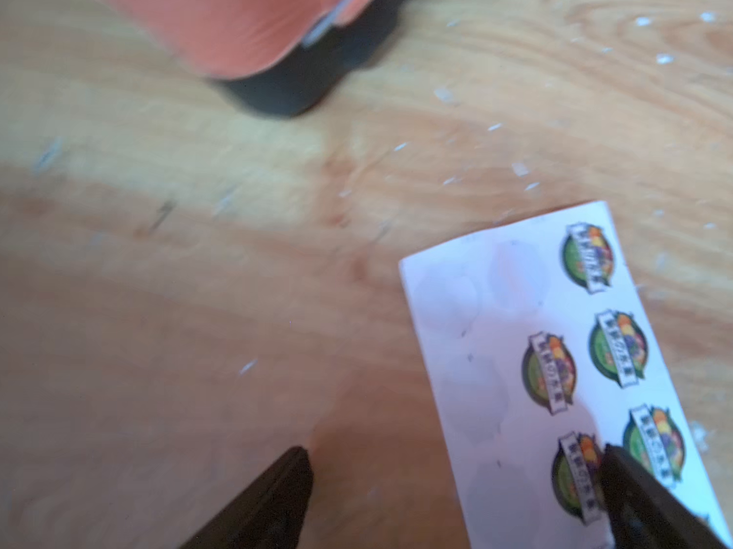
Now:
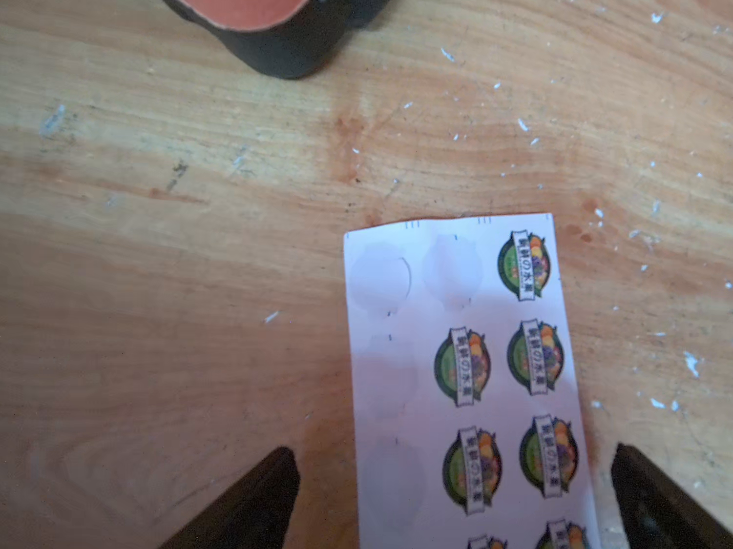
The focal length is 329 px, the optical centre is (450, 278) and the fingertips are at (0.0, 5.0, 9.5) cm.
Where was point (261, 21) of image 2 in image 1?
[244, 67]
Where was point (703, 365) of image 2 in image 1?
[713, 438]
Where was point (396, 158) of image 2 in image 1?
[385, 202]
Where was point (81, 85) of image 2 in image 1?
[74, 124]
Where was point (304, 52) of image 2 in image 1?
[296, 92]
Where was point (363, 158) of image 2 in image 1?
[350, 202]
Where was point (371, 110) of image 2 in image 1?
[362, 151]
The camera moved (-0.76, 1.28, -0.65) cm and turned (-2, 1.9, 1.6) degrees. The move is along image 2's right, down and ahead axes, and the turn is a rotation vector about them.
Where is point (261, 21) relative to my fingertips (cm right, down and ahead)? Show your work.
Match in image 1: (244, 67)
Lens distortion: small
With the camera's turn undone = (244, 67) rotated by (2, -1.9, -1.6) degrees = (217, 52)
Disparity in x = 217 − 261 = -44 px
Pixels from centre = 217 − 450 = -233 px
Depth = (focal length × move right − pixels from centre × move ahead) ÷ disparity = (329 × (-0.76) − (-233) × (-0.65)) ÷ (-44) = (-250.04 − 151.45) ÷ (-44) = -401.49 ÷ (-44) = 9.1 cm
Right of the camera ≈ -5.3 cm
Down from the camera ≈ -6.7 cm
From the fingertips = (right, down, depth) − fingertips = (-5.3, -6.7, 9.1) − (0.0, 5.0, 9.5) = (-5.3, -11.7, -0.4) cm
If I closed now, would that point be between the fingertips? no
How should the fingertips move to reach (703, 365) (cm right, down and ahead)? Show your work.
Match in image 1: (713, 438)
Lens distortion: small
With the camera's turn undone = (713, 438) rotated by (2, -1.9, -1.6) degrees = (696, 413)
Disparity in y = 413 − 365 = 48 px
Pixels from centre = 413 − 278 = 135 px
Depth = (focal length × move down − pixels from centre × move ahead) ÷ disparity = (329 × 1.28 − 135 × (-0.65)) ÷ 48 = (421.12 − (-87.75)) ÷ 48 = 508.87 ÷ 48 = 10.6 cm
Right of the camera ≈ 8.2 cm
Down from the camera ≈ 2.6 cm
From the fingertips = (right, down, depth) − fingertips = (8.2, 2.6, 10.6) − (0.0, 5.0, 9.5) = (8.2, -2.4, 1.1) cm
If I closed now, would that point be between the fingertips? no
